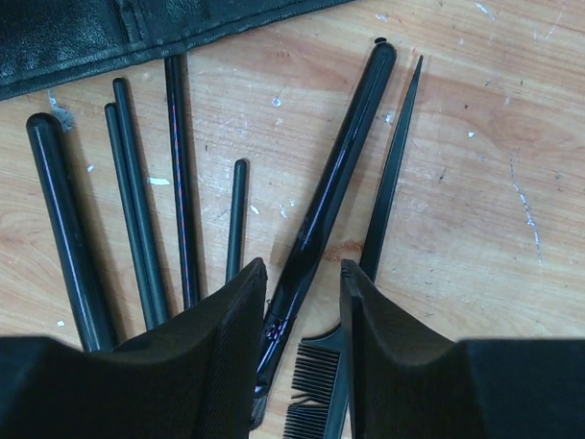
Work out how far the surface at (x=384, y=139) is from the camera's viewpoint. No need to be exact. Answer: 0.14 m
What's the z-distance of the surface at (x=280, y=116) from the camera? No need to be exact. Answer: 0.15 m
How far is it from the surface at (x=321, y=403) over to the surface at (x=280, y=116)? No need to be exact. Answer: 0.12 m
Estimate the distance from the camera to the surface at (x=488, y=240). No need to be exact. Answer: 0.15 m
How far does the surface at (x=321, y=403) lie from the point of view of this shot? No need to be exact. Answer: 0.17 m
Guess how far the surface at (x=294, y=228) is from the lens. No need to be exact. Answer: 0.16 m
In the actual world, the surface at (x=488, y=240) is how far from the surface at (x=490, y=284)? No need to be exact. Answer: 0.02 m
What's the z-distance of the surface at (x=65, y=217) from the camera? No need to be exact. Answer: 0.16 m
